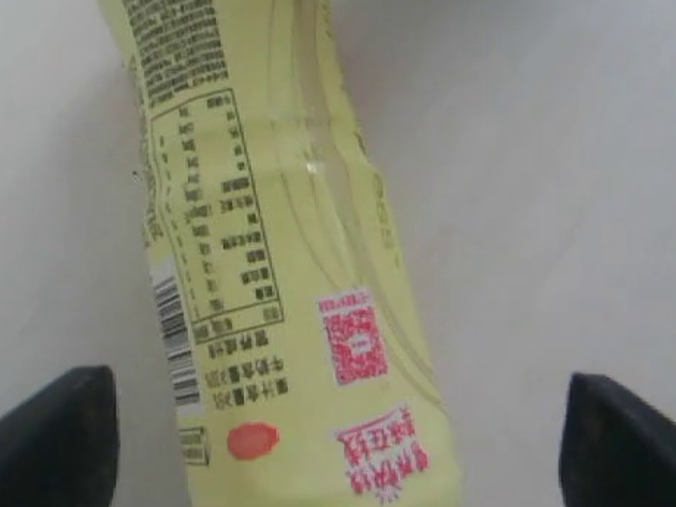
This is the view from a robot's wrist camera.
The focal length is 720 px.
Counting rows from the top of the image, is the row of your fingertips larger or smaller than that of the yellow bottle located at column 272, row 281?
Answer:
Larger
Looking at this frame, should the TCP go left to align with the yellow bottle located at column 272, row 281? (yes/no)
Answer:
Yes
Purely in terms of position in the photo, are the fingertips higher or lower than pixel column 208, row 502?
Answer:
Higher
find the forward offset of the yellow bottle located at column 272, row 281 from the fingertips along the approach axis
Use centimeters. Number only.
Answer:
3.5
